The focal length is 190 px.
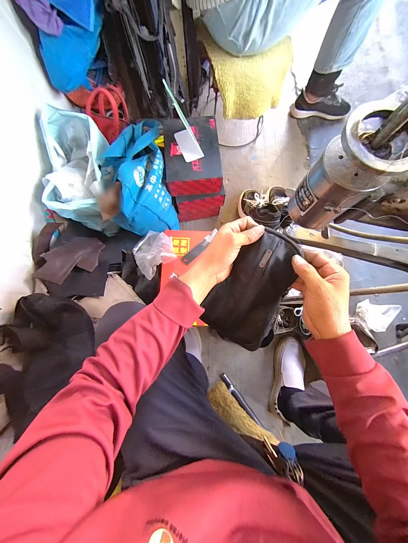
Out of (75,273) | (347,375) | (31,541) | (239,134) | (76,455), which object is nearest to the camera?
(31,541)

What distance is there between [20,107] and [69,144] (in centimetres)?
14.8

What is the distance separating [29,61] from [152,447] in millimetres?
926

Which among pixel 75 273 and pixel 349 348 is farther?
pixel 75 273

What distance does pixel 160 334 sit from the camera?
0.28 metres

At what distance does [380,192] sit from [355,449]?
314 millimetres

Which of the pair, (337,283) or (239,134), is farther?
(239,134)

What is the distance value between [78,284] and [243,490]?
53.5 cm

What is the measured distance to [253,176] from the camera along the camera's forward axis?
0.79m

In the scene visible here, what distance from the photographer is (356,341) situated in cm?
25.3

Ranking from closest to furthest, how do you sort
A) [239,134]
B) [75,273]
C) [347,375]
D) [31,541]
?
[31,541] → [347,375] → [75,273] → [239,134]

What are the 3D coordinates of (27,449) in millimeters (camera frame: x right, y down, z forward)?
(-165, 166, 175)

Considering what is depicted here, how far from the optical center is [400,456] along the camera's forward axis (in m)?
0.21

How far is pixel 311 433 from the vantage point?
0.49 m

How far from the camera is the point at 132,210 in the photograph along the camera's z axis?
0.53 metres

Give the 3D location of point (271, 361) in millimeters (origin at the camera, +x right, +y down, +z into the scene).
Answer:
(251, 335, 699)

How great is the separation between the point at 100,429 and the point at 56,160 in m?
0.62

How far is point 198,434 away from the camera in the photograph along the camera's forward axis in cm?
32.4

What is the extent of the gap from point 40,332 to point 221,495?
46.6cm

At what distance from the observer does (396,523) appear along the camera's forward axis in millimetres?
199

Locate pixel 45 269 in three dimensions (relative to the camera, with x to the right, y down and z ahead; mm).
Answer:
(-407, -6, 481)

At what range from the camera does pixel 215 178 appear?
0.55 meters

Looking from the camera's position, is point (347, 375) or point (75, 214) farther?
point (75, 214)
